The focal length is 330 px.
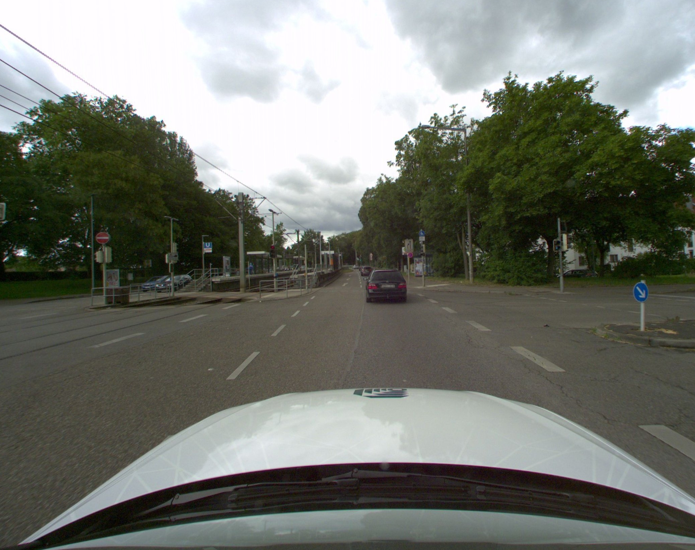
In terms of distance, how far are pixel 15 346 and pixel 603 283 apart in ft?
81.5

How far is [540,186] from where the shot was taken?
51.4 ft

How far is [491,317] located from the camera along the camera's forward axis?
912 centimetres

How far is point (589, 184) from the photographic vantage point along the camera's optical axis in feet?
50.3

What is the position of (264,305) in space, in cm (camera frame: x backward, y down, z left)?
(-1422, 124, 341)

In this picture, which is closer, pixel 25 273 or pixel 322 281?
pixel 322 281

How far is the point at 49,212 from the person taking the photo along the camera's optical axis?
3329 cm

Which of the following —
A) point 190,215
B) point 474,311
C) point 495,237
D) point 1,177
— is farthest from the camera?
point 190,215

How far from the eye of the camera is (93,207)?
39.0 m

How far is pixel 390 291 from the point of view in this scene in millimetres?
13030

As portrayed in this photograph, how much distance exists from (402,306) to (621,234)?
18585mm

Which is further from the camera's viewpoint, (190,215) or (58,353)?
(190,215)

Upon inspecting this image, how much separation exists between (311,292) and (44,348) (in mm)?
14180

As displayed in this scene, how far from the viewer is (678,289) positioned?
14.6 meters

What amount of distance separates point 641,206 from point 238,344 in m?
20.6

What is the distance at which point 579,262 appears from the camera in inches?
1672

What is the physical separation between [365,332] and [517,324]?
154 inches

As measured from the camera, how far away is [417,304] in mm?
12923

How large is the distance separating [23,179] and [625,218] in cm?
4616

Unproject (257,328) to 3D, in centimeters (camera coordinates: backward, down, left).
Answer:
(-865, 134, 225)

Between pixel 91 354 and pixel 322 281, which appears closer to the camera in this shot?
pixel 91 354

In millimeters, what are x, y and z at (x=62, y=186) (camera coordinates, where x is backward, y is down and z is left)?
(-44583, -11116, 35802)

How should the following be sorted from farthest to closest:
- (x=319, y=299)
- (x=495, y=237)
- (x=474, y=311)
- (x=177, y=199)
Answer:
(x=177, y=199), (x=495, y=237), (x=319, y=299), (x=474, y=311)
